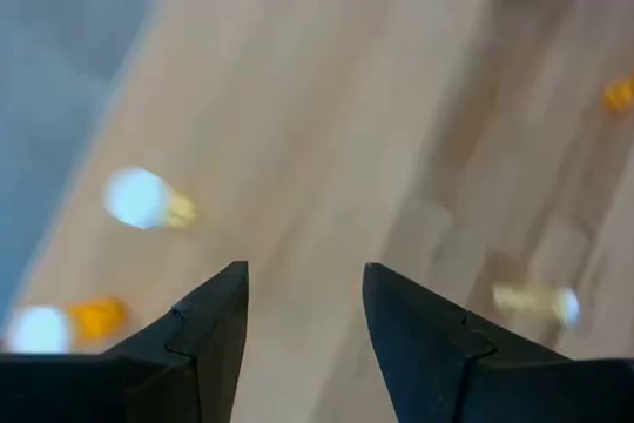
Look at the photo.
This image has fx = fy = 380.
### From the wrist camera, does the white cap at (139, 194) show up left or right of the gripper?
left

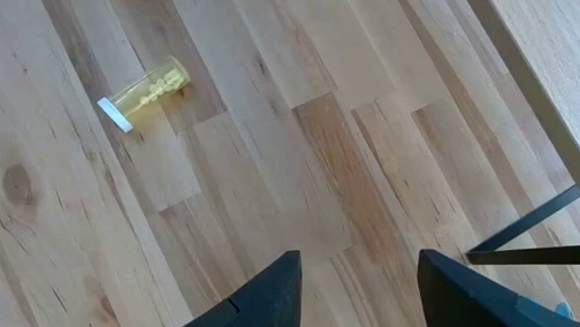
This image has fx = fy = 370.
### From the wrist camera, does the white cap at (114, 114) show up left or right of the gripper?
left

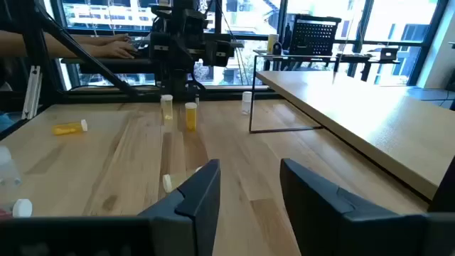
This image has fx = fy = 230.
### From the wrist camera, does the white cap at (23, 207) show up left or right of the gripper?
left

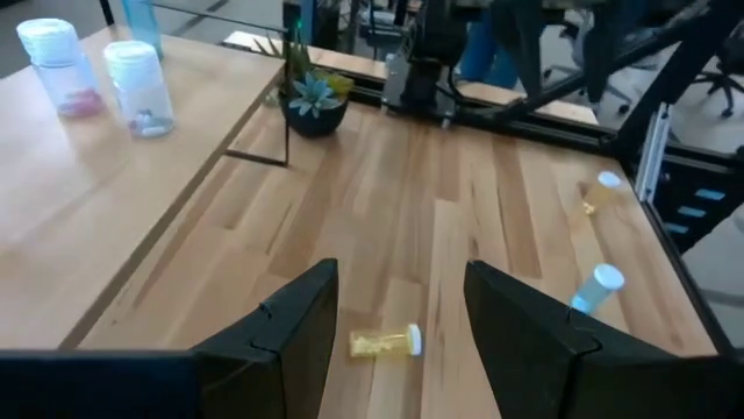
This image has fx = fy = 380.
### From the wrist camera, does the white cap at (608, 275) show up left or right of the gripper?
right

